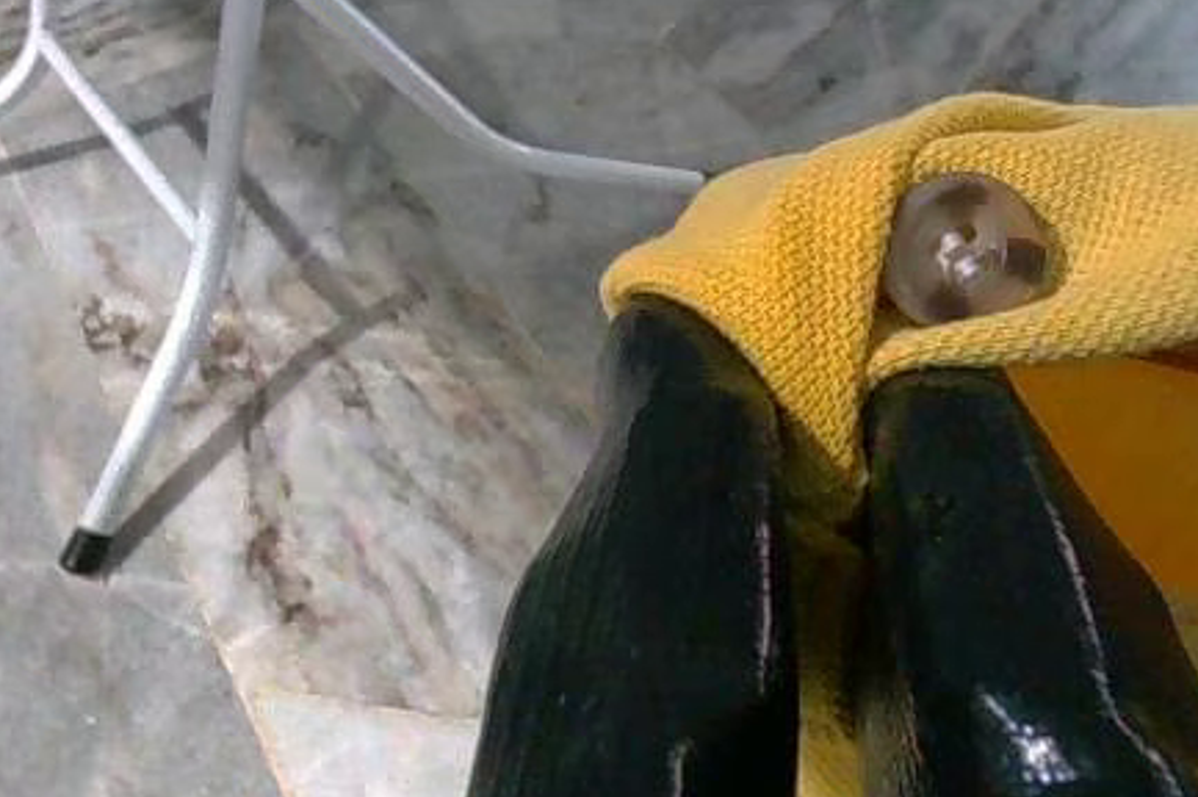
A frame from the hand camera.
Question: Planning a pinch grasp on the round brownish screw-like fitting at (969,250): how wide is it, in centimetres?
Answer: approx. 1.2 cm

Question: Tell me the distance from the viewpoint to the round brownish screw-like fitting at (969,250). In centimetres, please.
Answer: approx. 8.0 cm

